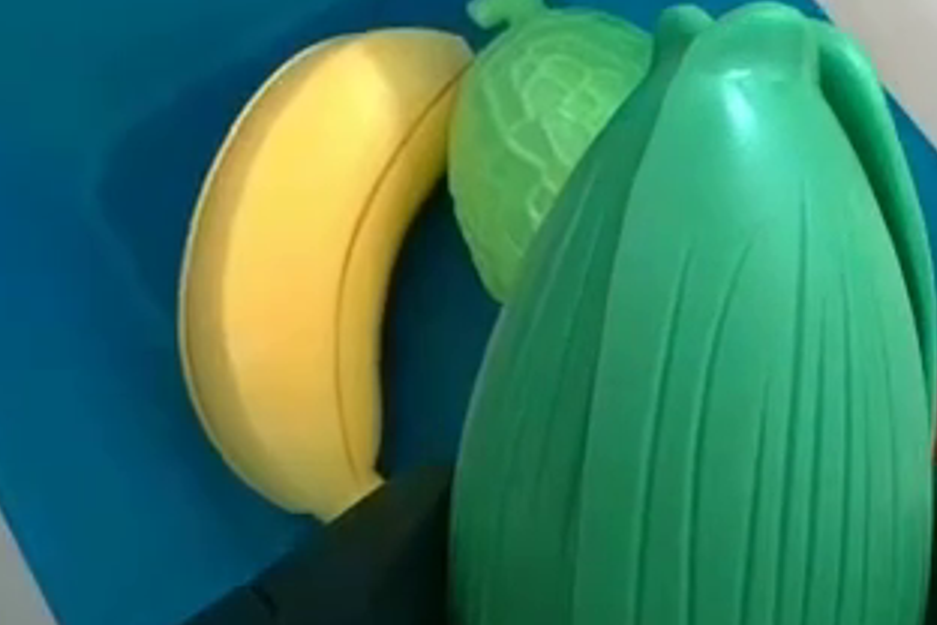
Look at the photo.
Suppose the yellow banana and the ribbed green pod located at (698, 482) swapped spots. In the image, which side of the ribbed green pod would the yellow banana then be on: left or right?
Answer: right
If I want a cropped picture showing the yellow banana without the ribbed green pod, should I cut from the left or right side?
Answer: right
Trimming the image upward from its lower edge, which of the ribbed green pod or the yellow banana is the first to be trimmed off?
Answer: the ribbed green pod
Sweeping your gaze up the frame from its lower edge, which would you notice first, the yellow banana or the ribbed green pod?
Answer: the ribbed green pod
